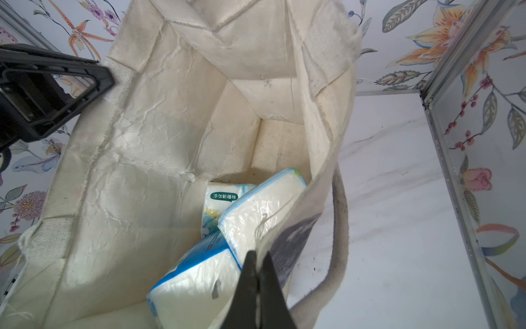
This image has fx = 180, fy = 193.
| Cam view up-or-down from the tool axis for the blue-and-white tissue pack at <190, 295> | Down. |
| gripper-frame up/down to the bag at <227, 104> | 1.1 inches up. |
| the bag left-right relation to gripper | Left. |
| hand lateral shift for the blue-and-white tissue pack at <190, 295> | 2.5 inches left. |
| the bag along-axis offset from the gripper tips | 9.2 inches. |
